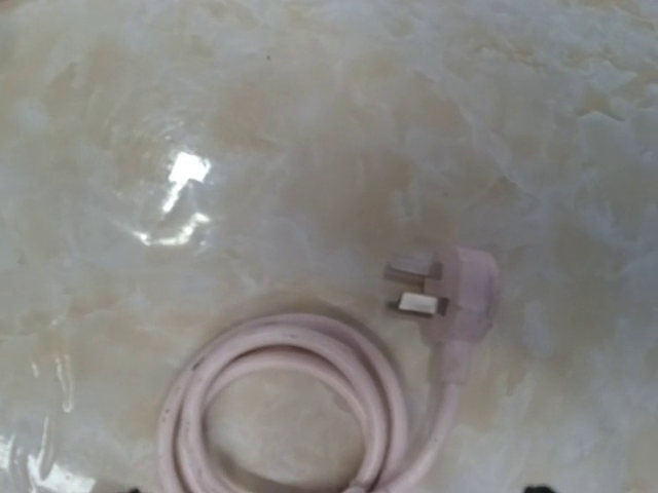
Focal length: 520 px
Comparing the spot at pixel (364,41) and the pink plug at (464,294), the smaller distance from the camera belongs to the pink plug at (464,294).
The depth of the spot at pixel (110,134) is 194 millimetres.
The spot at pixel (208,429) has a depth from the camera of 194 millimetres.
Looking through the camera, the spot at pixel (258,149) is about 202 millimetres away.
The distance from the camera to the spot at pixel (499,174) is 216 millimetres.
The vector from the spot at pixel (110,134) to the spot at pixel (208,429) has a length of 121 millimetres.
